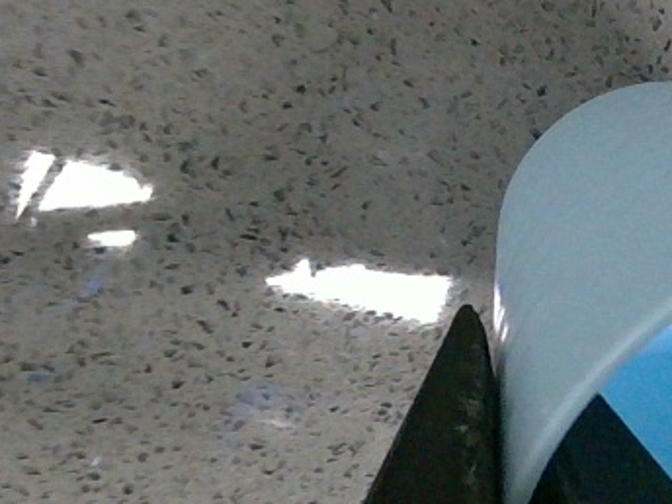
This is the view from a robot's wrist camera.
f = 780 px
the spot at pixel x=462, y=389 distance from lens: 8.1 cm
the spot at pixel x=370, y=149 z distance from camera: 16.3 cm
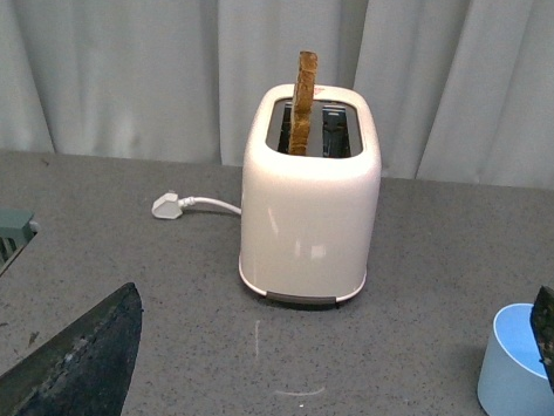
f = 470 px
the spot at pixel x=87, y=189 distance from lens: 67.5 cm
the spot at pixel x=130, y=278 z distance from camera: 52.0 cm
